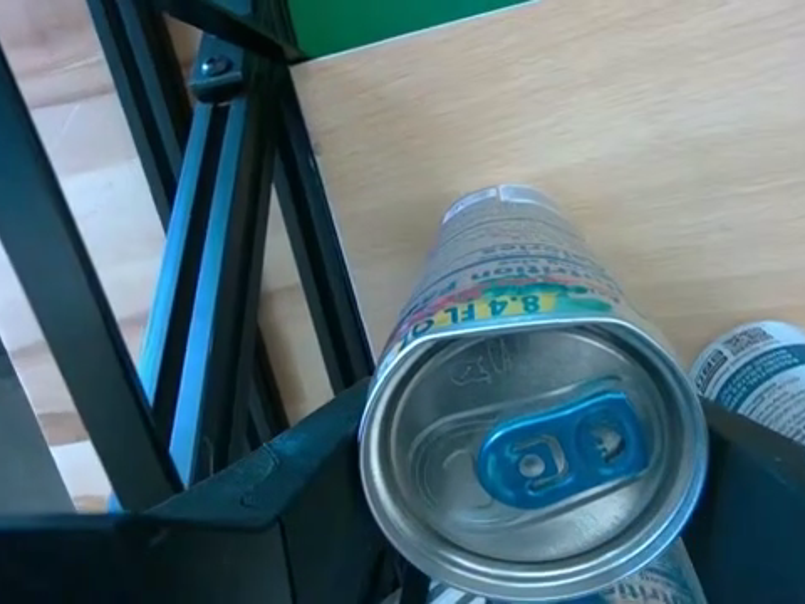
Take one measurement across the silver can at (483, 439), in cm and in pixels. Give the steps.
Physical size ≈ 4.8 cm
Opposite edges: (381, 524), (635, 314)
Size in the image = √((635 − 381)² + (524 − 314)²) = 330 px
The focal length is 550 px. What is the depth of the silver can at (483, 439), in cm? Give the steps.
Depth = focal length × physical size / size in the image = 550 × 4.8 / 330 = 8.0 cm
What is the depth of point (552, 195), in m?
0.200
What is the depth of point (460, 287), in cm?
8.7
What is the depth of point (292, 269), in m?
0.257
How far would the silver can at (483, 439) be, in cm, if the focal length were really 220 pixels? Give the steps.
Depth = focal length × physical size / size in the image = 220 × 4.8 / 330 = 3.2 cm
